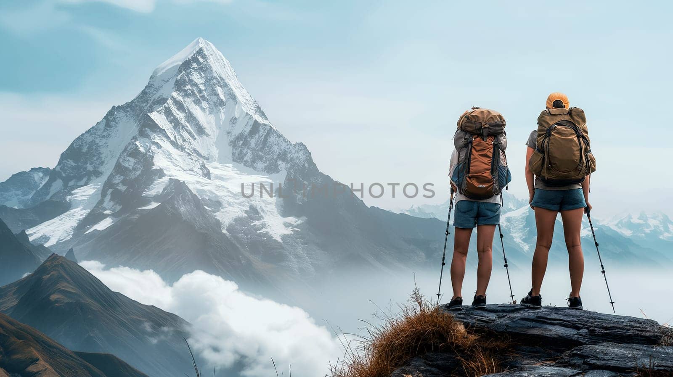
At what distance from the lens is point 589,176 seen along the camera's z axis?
26.2ft

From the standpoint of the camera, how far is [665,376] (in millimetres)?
5148

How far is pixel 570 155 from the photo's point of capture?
24.6 ft

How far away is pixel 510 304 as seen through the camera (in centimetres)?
801

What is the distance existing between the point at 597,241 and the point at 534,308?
6.44 ft

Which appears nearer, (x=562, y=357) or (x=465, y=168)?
(x=562, y=357)

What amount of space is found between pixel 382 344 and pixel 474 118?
12.4 feet

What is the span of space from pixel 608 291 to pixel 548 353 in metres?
1.55

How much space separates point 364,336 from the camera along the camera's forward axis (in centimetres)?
720

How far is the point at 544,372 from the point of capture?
5.57m

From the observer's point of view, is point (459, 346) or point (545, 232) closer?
point (459, 346)

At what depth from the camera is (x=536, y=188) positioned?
26.2 ft

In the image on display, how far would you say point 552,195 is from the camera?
306 inches

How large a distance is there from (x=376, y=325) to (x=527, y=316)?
2.20 m

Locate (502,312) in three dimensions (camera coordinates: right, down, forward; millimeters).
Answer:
(2514, 1891, 7402)

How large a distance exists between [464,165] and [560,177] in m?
1.48

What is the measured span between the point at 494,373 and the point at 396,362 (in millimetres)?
1393

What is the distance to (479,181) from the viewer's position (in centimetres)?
758

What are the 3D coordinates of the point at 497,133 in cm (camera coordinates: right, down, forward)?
(255, -88, 771)

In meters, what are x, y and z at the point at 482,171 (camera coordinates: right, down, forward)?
(2.28, -0.27, 7.61)
